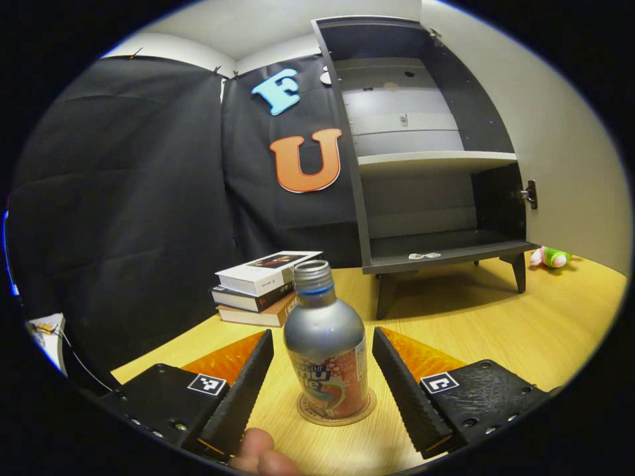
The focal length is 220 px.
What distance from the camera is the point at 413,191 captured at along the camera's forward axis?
525 mm

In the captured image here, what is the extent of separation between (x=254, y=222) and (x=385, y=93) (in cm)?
77.4

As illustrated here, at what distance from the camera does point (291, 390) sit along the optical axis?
0.21 m

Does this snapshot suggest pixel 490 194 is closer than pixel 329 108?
Yes

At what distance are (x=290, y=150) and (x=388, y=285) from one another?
2.342 ft

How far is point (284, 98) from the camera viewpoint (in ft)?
2.61

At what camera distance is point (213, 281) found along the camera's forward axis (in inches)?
30.61

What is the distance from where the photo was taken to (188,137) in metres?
0.67

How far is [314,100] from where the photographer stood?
77.0 cm

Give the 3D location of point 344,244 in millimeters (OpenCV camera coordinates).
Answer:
(100, 29, 784)

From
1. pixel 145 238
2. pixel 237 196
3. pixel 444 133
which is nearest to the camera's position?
pixel 444 133

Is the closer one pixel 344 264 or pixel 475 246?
pixel 475 246

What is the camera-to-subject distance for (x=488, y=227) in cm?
42.8

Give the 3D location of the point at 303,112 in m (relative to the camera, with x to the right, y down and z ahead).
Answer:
(-0.070, -0.637, 0.787)

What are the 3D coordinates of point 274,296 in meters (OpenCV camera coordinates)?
(-0.093, 0.142, 0.433)

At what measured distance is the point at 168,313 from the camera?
1.939 ft

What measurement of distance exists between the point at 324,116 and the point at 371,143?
1.203 feet

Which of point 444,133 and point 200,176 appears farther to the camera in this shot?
point 200,176

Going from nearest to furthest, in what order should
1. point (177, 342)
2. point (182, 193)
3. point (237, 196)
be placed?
point (177, 342) → point (182, 193) → point (237, 196)

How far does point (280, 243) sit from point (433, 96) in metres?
0.87

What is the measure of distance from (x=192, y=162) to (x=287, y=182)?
41.9 centimetres

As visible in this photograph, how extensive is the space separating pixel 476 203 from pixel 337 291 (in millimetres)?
494

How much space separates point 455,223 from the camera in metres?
0.51
